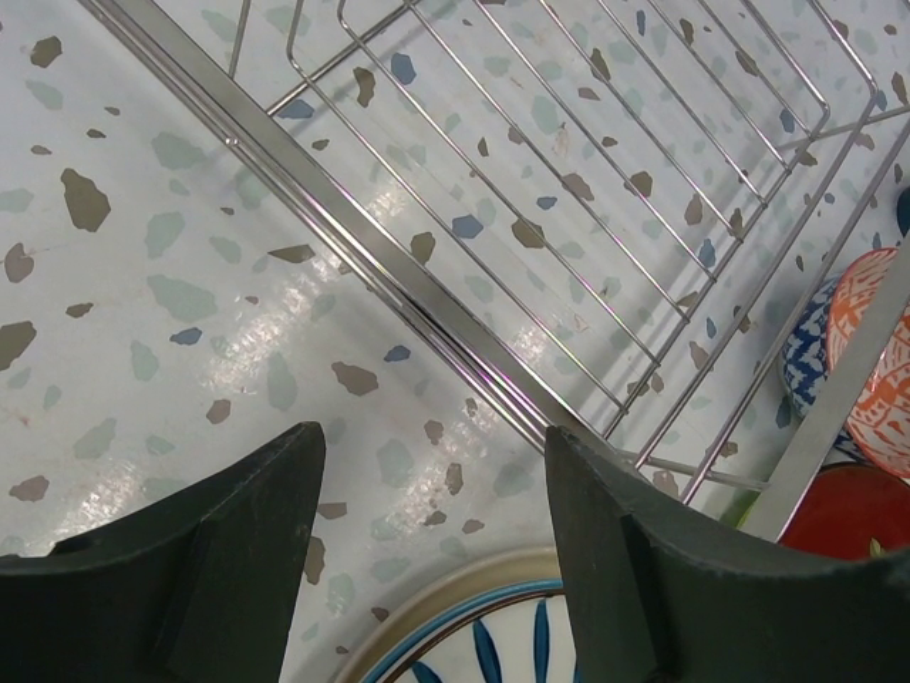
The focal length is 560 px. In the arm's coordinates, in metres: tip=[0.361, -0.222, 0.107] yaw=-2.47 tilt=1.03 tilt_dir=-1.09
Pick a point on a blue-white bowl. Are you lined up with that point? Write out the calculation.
Blue-white bowl: at (804, 356)
Spot straight below the gripper: (374, 436)
Error right in the image ≈ 0.209 m
Error up in the image ≈ 0.041 m
Image right, in the arm's axes = (cos(yaw), sin(yaw)) = (cos(-2.47), sin(-2.47)) = (-0.783, -0.622)
Image up, in the arm's axes = (-sin(yaw), cos(yaw)) = (0.622, -0.783)
Move = error right × image right + error up × image up = 0.209 × (-0.783, -0.622) + 0.041 × (0.622, -0.783) = (-0.138, -0.162) m
Target = tip + move = (0.361, -0.222) + (-0.138, -0.162) = (0.223, -0.384) m
Length of the move = √((-0.138)² + (-0.162)²) = 0.213 m
Lined up (within 0.02 m)? 0.213 ≥ 0.02, so no
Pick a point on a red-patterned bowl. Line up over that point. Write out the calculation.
Red-patterned bowl: at (879, 416)
Spot straight below the gripper: (374, 436)
Error right in the image ≈ 0.292 m
Error up in the image ≈ 0.013 m
Image right, in the arm's axes = (cos(yaw), sin(yaw)) = (cos(-2.47), sin(-2.47)) = (-0.783, -0.622)
Image up, in the arm's axes = (-sin(yaw), cos(yaw)) = (0.622, -0.783)
Move = error right × image right + error up × image up = 0.292 × (-0.783, -0.622) + 0.013 × (0.622, -0.783) = (-0.221, -0.192) m
Target = tip + move = (0.361, -0.222) + (-0.221, -0.192) = (0.140, -0.414) m
Length of the move = √((-0.221)² + (-0.192)²) = 0.293 m
Lined up already (within 0.02 m)? 0.293 ≥ 0.02, so no
